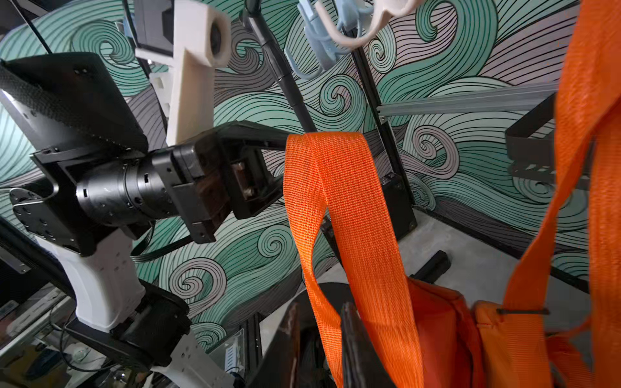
Looking at the surface at 249,232 and the surface at 165,35, the camera sits closer to the surface at 165,35.
Looking at the surface at 218,162 and the surface at 484,18, the camera sits closer to the surface at 218,162.
Looking at the surface at 562,30 and the surface at 217,244, the camera sits closer to the surface at 562,30.
